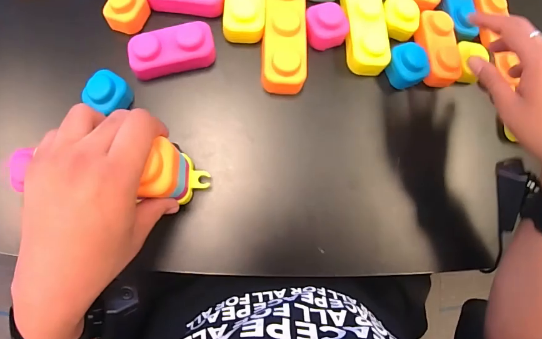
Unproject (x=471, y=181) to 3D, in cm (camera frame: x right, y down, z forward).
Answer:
(24.6, 1.2, 42.7)

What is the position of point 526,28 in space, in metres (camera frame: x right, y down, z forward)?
(0.236, -0.132, 0.280)

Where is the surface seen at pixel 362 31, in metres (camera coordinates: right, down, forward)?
(0.098, -0.148, 0.388)

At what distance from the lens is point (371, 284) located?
51.7 cm

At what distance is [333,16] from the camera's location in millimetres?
385

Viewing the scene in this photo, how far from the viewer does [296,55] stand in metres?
0.373

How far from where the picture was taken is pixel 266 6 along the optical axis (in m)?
0.391

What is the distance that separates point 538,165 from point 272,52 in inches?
11.27

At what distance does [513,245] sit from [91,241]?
37.3 cm

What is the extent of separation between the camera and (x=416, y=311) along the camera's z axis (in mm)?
553

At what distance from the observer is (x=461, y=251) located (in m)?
0.431

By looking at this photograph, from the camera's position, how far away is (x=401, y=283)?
1.749 feet

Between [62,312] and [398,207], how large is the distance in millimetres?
351

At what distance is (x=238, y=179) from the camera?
0.394m

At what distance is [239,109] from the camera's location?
40.6cm

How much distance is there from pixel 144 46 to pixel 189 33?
47 millimetres
